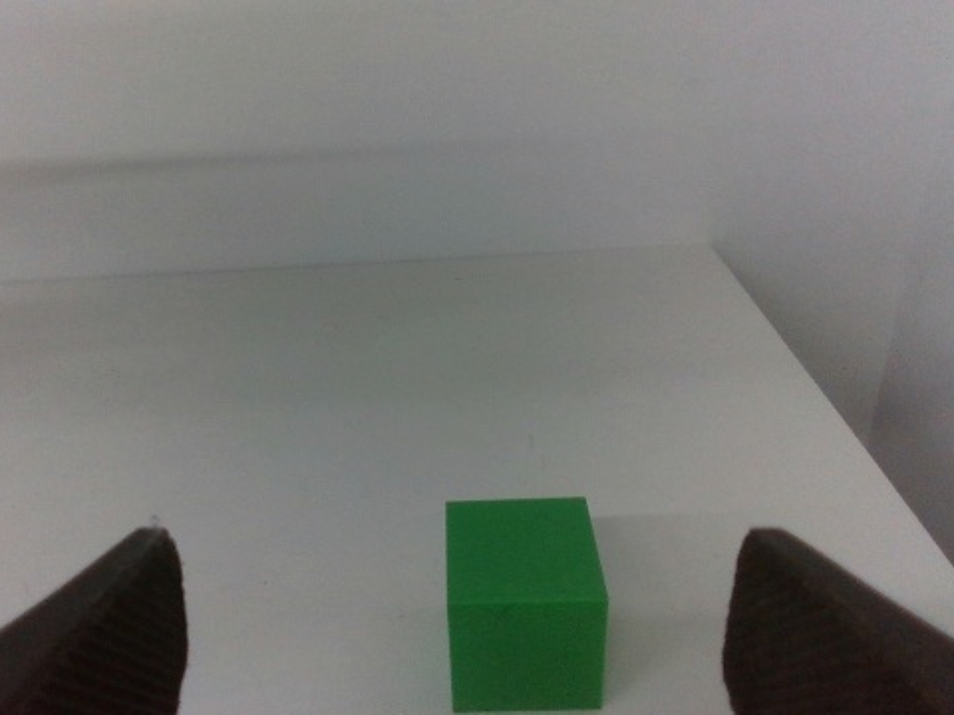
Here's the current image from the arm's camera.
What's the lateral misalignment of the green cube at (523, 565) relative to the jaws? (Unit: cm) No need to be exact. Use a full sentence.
The horizontal offset in the image from the tool tip to the green cube at (523, 565) is 3 cm right.
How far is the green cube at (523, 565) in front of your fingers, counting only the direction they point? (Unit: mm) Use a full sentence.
The forward distance from the fingertips along the gripper's axis to the green cube at (523, 565) is 156 mm.
